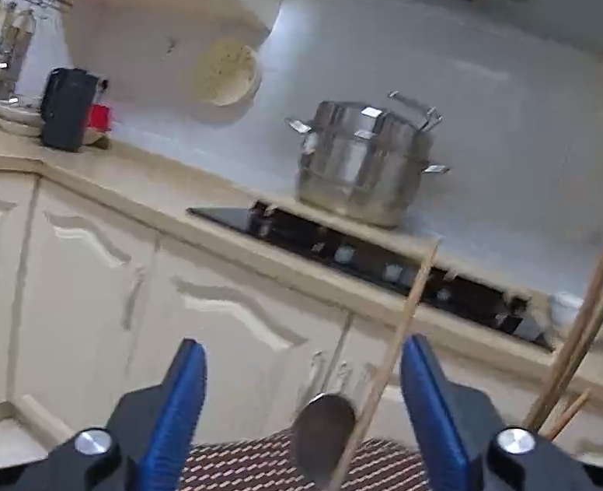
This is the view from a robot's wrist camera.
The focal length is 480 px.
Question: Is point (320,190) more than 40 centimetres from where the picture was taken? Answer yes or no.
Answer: yes

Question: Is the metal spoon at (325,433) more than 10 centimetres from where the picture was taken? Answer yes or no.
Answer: yes

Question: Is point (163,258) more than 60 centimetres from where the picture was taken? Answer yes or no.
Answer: yes

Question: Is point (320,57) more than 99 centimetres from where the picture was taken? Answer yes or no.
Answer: yes

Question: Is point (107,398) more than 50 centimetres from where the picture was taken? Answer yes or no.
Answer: yes

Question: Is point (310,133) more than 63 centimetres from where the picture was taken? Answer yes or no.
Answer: yes

